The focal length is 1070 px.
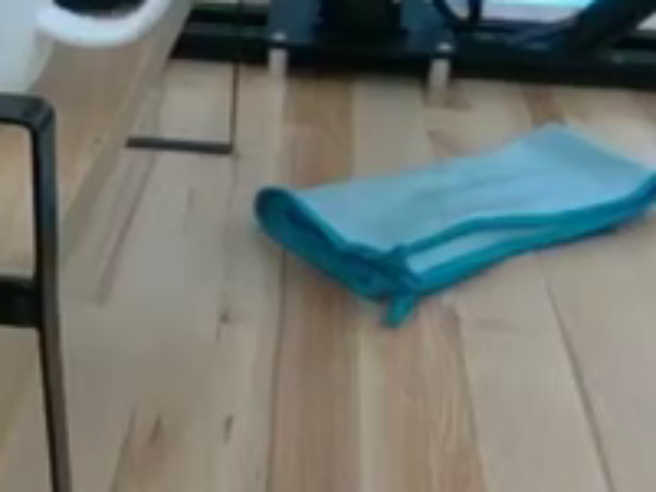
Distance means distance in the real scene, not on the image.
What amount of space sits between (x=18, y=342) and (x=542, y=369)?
222 mm

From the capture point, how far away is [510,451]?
0.411 metres

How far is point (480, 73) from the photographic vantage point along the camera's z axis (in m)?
0.776

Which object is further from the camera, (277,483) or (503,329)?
(503,329)

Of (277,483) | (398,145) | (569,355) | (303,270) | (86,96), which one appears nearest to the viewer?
(86,96)

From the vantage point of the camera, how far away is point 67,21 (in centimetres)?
26.1

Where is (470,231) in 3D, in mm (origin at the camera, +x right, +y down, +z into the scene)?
(66, -6, 535)

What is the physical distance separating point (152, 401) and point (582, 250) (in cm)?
25.2

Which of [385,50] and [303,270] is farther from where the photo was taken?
[385,50]

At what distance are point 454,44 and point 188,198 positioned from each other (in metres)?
0.272

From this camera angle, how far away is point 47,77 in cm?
29.0

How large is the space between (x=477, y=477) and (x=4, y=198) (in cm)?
22.9

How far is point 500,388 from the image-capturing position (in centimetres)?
44.6

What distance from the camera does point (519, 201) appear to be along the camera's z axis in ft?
1.869

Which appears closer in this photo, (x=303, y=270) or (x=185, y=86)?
(x=303, y=270)

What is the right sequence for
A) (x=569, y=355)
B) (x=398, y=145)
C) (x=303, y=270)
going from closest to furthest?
(x=569, y=355) < (x=303, y=270) < (x=398, y=145)

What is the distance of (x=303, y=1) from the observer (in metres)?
0.801

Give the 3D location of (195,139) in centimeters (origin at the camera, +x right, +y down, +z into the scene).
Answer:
(-8.1, -6.3, 64.1)

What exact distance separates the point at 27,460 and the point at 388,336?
172mm

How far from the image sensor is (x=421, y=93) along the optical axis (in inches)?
29.07

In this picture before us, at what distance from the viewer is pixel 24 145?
0.252 metres

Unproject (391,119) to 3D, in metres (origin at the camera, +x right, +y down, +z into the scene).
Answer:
(0.037, -0.077, 0.693)

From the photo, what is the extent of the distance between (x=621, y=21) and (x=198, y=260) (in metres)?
0.396
